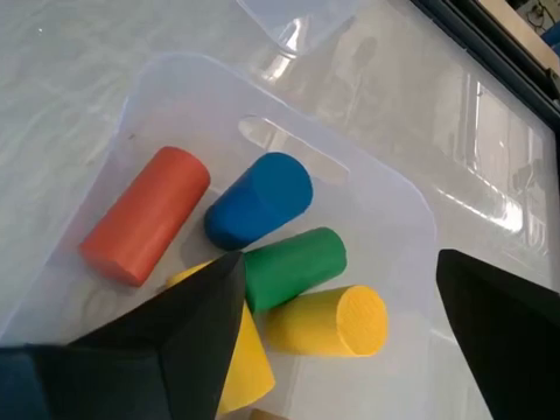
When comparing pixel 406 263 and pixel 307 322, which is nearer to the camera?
pixel 307 322

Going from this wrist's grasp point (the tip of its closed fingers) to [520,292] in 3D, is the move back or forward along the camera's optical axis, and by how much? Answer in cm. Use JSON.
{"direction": "back", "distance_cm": 3.6}

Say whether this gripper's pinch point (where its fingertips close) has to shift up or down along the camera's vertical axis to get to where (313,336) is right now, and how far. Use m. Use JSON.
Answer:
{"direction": "down", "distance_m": 0.036}

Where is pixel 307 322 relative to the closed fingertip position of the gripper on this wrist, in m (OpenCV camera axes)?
(-0.004, 0.031, 0.059)

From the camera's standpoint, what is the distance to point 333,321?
0.15 m

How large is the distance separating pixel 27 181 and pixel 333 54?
0.23m

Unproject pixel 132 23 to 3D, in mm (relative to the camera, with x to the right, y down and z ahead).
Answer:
(-86, -109, 227)

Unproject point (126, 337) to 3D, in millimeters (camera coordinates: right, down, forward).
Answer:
(-25, 21, 63)

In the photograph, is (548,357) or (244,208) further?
(244,208)

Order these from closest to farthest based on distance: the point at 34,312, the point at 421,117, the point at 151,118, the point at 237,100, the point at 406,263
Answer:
the point at 34,312 < the point at 151,118 < the point at 237,100 < the point at 406,263 < the point at 421,117

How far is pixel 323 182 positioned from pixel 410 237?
8.2 centimetres

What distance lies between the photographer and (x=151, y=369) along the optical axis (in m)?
0.06

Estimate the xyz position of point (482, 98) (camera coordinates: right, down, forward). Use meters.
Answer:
(0.225, -0.123, 0.406)

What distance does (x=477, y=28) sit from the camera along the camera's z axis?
42.1cm

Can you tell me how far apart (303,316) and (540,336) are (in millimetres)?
117

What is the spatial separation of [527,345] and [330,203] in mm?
191

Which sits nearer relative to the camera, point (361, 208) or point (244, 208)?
point (244, 208)

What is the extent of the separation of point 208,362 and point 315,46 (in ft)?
0.90

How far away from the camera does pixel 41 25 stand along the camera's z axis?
20.1cm

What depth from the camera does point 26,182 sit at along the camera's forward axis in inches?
6.88

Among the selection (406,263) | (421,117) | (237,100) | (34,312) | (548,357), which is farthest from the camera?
(421,117)

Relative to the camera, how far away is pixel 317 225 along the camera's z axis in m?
0.24

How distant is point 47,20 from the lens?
0.20 metres

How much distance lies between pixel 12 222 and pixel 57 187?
2.4cm

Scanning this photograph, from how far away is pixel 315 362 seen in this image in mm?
212

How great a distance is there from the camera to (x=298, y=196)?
16.0cm

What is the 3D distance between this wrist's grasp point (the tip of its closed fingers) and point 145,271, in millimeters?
85
